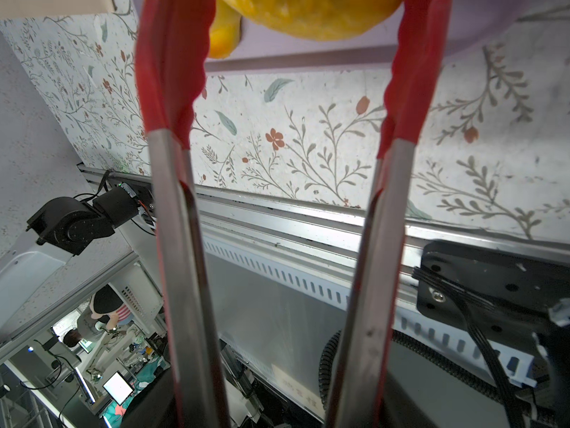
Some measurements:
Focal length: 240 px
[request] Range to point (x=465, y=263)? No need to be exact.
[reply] around 16 cm
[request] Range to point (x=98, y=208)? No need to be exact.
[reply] around 42 cm
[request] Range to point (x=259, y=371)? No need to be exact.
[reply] around 65 cm
